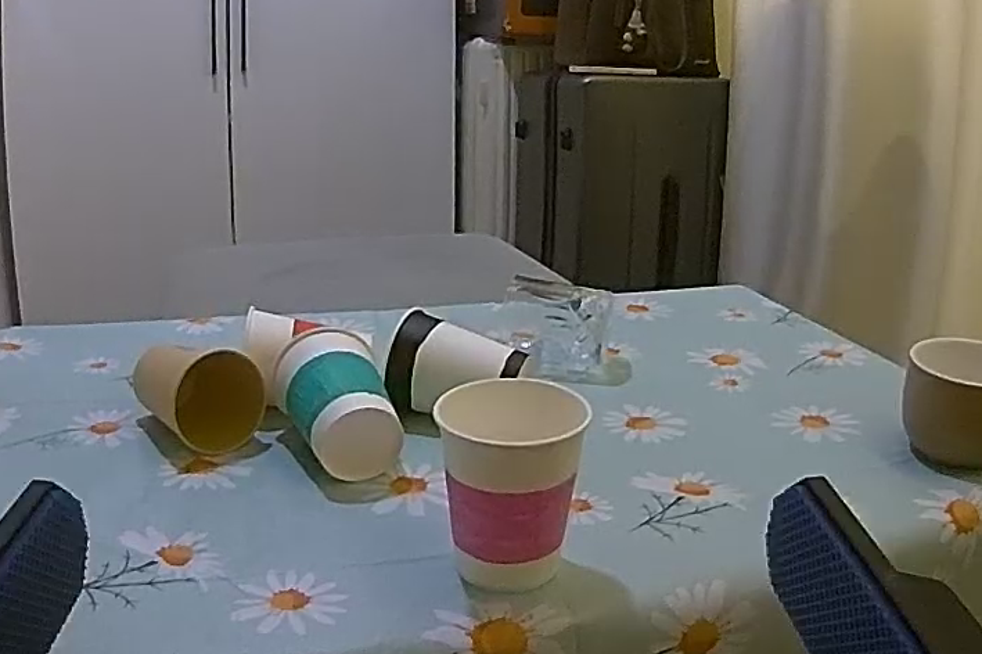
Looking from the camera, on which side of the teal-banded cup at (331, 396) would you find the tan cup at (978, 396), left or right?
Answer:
right
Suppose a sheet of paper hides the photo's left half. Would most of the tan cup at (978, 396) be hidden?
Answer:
no
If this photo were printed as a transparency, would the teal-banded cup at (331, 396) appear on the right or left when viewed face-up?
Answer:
left
